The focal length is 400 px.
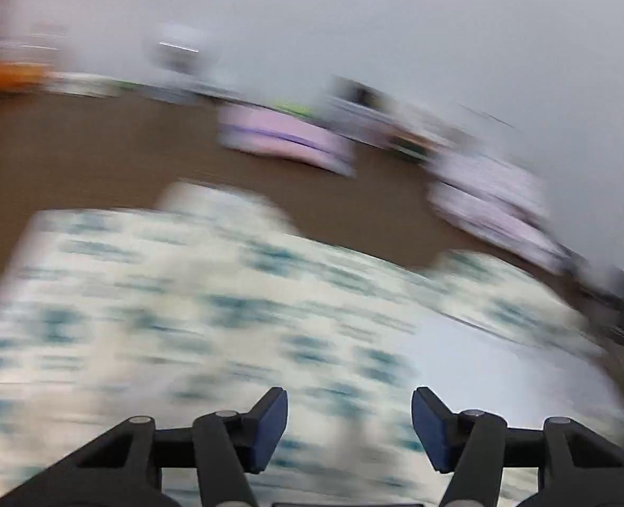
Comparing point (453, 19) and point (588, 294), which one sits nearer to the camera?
point (588, 294)

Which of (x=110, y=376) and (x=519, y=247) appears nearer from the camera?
(x=110, y=376)

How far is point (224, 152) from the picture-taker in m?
0.48

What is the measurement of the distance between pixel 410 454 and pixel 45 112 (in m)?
0.66

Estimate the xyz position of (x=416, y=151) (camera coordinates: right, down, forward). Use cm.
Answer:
(17.8, -18.1, 66.3)

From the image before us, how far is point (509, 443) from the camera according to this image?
3.31 inches

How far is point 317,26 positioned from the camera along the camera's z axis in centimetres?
64.8

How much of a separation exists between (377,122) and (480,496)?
0.70 metres

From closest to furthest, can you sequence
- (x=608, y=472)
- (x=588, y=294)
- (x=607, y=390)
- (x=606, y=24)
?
(x=608, y=472) < (x=607, y=390) < (x=588, y=294) < (x=606, y=24)

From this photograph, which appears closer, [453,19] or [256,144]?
[256,144]

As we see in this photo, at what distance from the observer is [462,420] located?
0.333ft

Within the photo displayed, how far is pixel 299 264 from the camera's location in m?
0.30

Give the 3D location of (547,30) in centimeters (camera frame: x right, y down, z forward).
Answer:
(45.3, -47.3, 61.0)

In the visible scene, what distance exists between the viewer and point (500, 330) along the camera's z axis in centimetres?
32.3

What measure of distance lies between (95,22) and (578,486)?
0.89m

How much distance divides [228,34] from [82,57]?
308mm

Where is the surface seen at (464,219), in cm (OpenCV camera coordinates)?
(19.4, -4.7, 48.6)

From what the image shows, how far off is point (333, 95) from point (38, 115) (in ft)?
1.73

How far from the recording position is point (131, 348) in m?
0.21

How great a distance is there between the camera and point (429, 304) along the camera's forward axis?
32.3cm

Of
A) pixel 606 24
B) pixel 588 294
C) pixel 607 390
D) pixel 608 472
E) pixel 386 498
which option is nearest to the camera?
pixel 608 472

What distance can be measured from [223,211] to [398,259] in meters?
0.17

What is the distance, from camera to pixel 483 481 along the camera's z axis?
6.2cm
